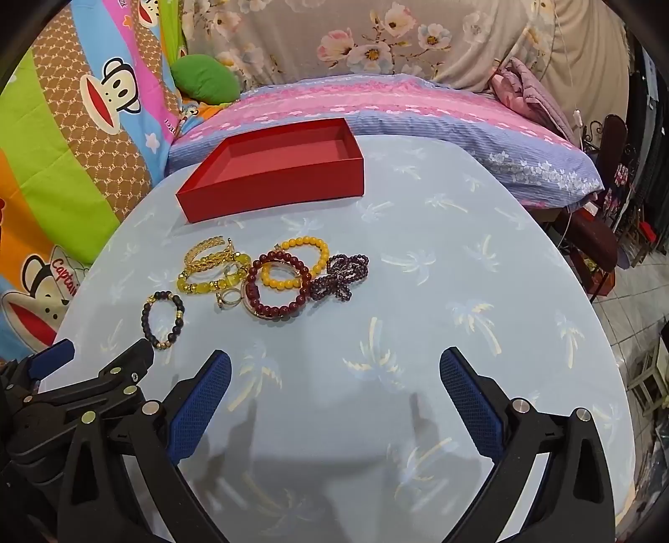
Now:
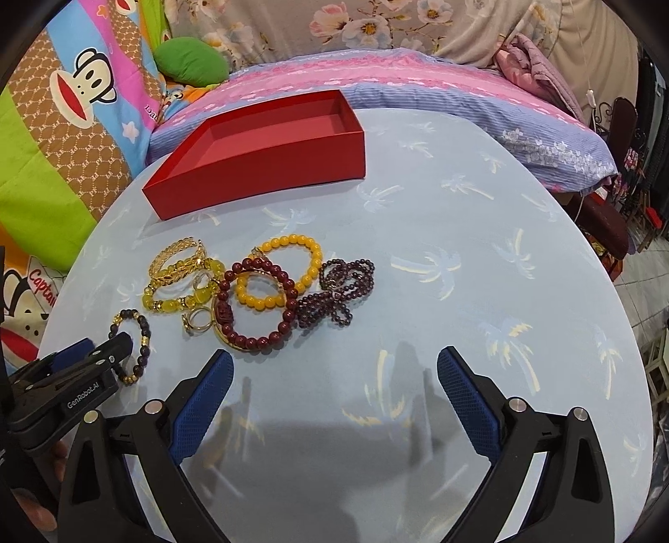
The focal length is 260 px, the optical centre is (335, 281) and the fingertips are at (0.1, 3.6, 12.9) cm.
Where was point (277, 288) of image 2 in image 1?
[294, 274]
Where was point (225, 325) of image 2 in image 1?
[253, 299]
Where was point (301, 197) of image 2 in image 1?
[311, 209]
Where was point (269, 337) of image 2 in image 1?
[289, 306]
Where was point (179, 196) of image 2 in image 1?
[208, 203]
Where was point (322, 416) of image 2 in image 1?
[327, 363]
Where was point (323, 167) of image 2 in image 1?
[330, 186]
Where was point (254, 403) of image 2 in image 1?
[273, 356]
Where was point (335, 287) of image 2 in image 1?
[339, 272]
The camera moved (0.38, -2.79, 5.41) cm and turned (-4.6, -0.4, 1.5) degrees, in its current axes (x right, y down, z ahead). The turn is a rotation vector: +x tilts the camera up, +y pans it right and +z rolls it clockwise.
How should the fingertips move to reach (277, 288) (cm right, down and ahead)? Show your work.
Match in image 1: (294, 274)
Lens distortion: small
Without the rotation = (294, 274) rotated by (4.6, 0.4, -1.5) degrees = (295, 254)
Shift in y = 254 - 288 = -34 px
Pixels from centre = 254 - 281 = -27 px
Depth = (focal length * move down - pixels from centre * move ahead) / shift = (260 * (-2.79) - (-27) * 5.41) / (-34) = (-725.4 - (-146.07)) / (-34) = -579.33 / (-34) = 17.0 cm
Right of the camera = (x - centre x) * depth / focal length = (277 - 335) * 17.0 / 260 = -3.8 cm
Down from the camera = (y - centre y) * depth / focal length = (288 - 281) * 17.0 / 260 = 0.5 cm
From the fingertips = (right, down, depth) - fingertips = (-3.8, 0.5, 17.0) - (0.1, 3.6, 12.9) = (-3.9, -3.1, 4.1) cm
Is that point where the fingertips would close? no
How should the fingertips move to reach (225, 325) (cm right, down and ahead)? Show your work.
Match in image 1: (253, 299)
Lens distortion: small
Without the rotation = (253, 299) rotated by (4.6, 0.4, -1.5) degrees = (255, 280)
Shift in y = 280 - 325 = -45 px
Pixels from centre = 280 - 281 = -1 px
Depth = (focal length * move down - pixels from centre * move ahead) / shift = (260 * (-2.79) - (-1) * 5.41) / (-45) = (-725.4 - (-5.41)) / (-45) = -719.99 / (-45) = 16.0 cm
Right of the camera ≈ -7.3 cm
Down from the camera ≈ 3.0 cm
From the fingertips = (right, down, depth) - fingertips = (-7.3, 3.0, 16.0) - (0.1, 3.6, 12.9) = (-7.4, -0.6, 3.1) cm
Is that point where the fingertips would close? no
